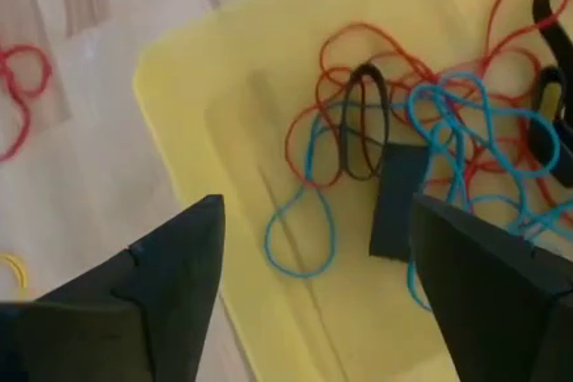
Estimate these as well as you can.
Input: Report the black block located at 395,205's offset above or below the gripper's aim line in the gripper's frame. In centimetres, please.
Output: down 4.0cm
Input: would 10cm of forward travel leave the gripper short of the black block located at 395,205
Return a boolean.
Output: false
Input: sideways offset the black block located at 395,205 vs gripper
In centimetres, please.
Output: right 4.0cm
